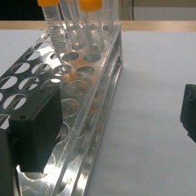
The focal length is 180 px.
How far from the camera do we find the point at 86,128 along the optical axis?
0.531 feet

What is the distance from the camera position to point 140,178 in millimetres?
167

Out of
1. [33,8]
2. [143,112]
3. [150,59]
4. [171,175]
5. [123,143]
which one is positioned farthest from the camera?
[33,8]

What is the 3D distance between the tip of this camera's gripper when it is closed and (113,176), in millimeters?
93

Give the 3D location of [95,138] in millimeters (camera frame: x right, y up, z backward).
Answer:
(-2, -43, -190)

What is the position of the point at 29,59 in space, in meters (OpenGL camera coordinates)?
(-0.080, 0.045, -0.213)

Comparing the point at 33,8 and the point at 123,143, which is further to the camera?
the point at 33,8

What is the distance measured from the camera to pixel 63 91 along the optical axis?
0.156m

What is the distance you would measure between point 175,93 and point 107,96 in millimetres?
96

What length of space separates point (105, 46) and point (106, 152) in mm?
118

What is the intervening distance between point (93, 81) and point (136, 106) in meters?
0.091

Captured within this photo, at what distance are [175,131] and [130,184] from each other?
0.078 meters

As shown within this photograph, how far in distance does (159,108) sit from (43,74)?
5.73 inches

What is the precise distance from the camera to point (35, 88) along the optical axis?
0.538ft

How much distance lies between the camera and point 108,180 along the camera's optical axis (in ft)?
0.560

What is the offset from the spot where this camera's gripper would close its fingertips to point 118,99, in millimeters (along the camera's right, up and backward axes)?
(13, 5, -132)

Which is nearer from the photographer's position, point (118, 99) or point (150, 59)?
point (118, 99)

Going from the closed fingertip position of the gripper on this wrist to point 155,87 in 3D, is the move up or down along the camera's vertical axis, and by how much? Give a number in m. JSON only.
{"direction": "up", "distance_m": 0.021}

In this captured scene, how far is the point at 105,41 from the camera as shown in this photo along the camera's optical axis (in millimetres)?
211

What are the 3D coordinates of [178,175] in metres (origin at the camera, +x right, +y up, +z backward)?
(0.077, -0.074, -0.164)

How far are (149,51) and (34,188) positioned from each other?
0.283 metres

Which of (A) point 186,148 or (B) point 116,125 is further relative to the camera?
(B) point 116,125

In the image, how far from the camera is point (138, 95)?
244mm

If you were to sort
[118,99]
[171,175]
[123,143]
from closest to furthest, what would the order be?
[171,175] < [123,143] < [118,99]

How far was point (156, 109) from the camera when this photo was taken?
22.4 centimetres

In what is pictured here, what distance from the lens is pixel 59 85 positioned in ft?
0.534

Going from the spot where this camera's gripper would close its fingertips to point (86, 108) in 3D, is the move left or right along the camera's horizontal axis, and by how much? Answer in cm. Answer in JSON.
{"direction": "left", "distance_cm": 2.5}
